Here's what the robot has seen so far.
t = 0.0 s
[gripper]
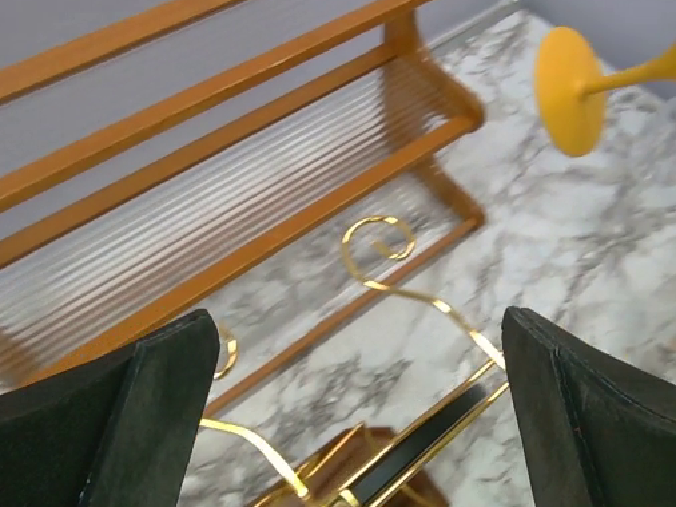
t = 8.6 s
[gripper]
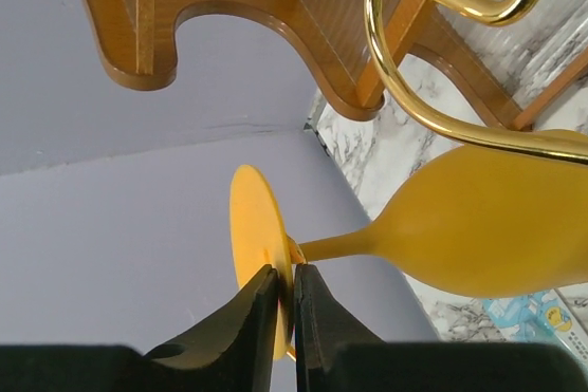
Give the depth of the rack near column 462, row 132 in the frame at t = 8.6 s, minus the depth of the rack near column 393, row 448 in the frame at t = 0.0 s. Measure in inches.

-6.2

